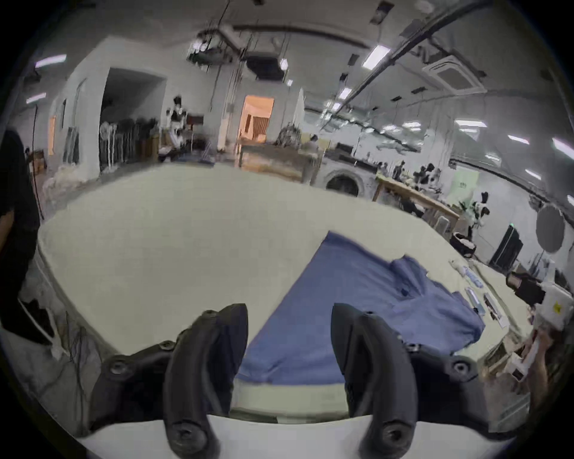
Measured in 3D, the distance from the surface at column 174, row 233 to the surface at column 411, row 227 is 120.0 centimeters.
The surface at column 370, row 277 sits 40.4 centimeters from the camera.
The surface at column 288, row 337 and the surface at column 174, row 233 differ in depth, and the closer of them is the surface at column 288, row 337.
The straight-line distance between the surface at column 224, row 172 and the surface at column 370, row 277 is 92.1 centimeters.
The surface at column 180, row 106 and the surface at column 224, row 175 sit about 346.0 centimeters from each other.
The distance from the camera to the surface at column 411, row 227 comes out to 89.8 centimeters.
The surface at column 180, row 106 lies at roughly 253.0 centimeters from the camera.
